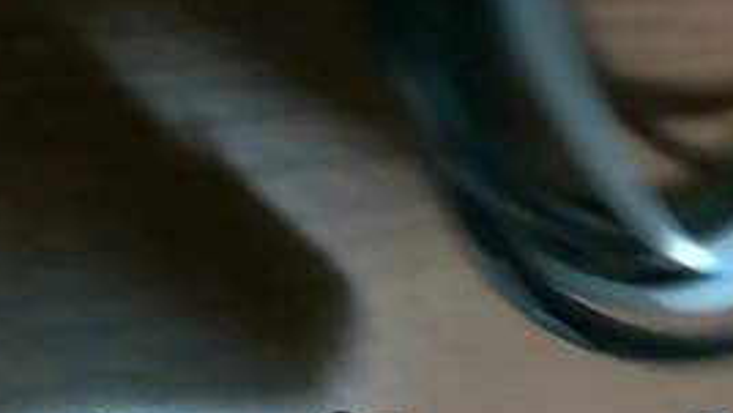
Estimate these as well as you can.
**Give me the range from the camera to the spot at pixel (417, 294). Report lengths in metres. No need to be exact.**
0.11 m.

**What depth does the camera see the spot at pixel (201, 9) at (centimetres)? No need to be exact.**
8 cm.

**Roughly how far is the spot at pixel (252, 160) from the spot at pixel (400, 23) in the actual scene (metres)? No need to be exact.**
0.02 m.

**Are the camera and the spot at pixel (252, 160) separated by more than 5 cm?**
Yep.

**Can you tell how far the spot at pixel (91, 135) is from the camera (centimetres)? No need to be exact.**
8 cm.

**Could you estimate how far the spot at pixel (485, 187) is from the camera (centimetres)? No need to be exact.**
10 cm.

